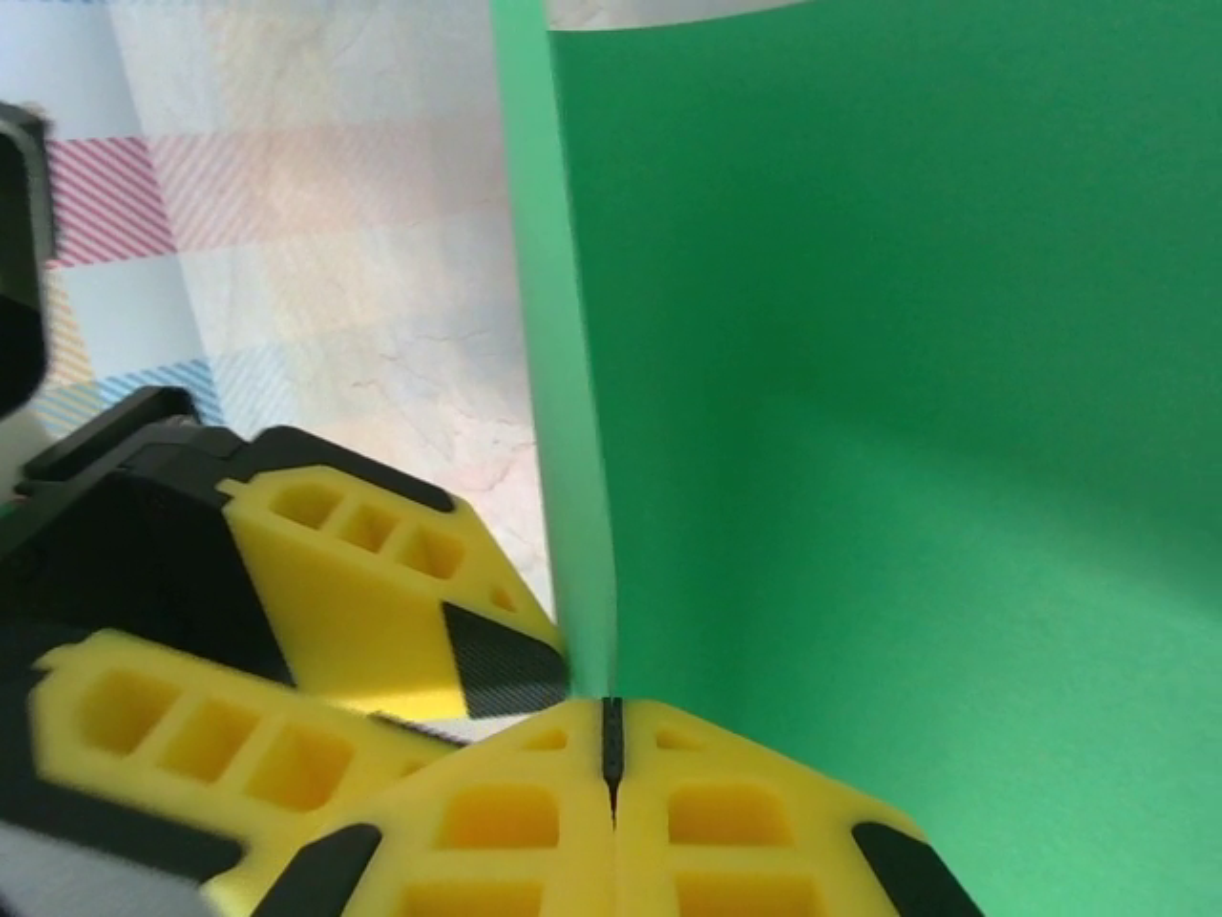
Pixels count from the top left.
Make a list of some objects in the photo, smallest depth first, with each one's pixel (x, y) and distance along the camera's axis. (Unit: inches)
black plastic part: [27, 801]; 3.3 in
green box: [875, 346]; 4.4 in
black plastic part: [501, 669]; 5.1 in
black plastic part: [105, 432]; 5.7 in
checkered tablecloth: [291, 213]; 12.3 in

